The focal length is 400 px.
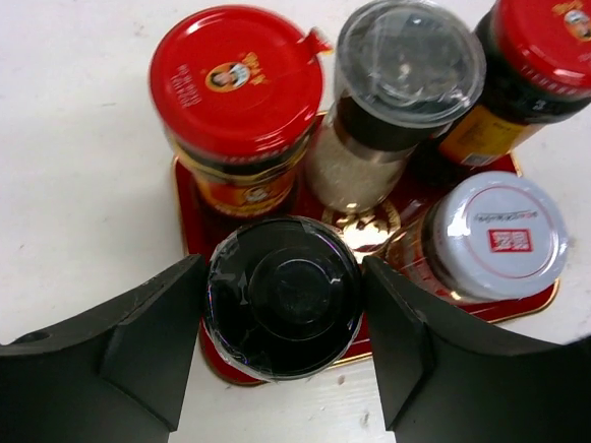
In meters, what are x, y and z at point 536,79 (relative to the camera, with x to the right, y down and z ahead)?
(0.103, -0.061, 0.167)

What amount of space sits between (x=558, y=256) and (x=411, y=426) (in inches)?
5.36

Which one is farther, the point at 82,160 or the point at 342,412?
the point at 82,160

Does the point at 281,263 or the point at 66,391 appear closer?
the point at 66,391

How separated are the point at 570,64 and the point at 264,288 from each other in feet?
0.51

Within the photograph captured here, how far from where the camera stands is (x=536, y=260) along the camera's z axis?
7.13 inches

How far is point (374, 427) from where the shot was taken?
0.25 metres

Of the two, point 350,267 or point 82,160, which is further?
point 82,160

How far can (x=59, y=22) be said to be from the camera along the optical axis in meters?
0.30

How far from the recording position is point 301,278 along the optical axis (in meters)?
0.13

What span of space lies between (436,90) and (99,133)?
0.769 ft

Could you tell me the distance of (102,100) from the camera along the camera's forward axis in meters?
0.29

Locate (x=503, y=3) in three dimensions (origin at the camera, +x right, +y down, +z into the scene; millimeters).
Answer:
(91, -95, 171)

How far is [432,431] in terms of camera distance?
3.06 inches

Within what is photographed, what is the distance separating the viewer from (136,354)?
0.09 meters

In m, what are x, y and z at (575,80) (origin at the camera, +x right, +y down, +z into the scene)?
(0.117, -0.059, 0.163)

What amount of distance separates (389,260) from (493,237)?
8.4cm

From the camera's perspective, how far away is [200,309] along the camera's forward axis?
144 mm

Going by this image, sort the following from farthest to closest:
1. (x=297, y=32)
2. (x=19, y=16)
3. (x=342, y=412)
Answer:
1. (x=19, y=16)
2. (x=342, y=412)
3. (x=297, y=32)

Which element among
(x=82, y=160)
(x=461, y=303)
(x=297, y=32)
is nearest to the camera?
(x=297, y=32)

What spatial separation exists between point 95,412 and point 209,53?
0.410 ft

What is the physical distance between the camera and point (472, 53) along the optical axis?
0.541 ft

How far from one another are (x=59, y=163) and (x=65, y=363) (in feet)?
0.84
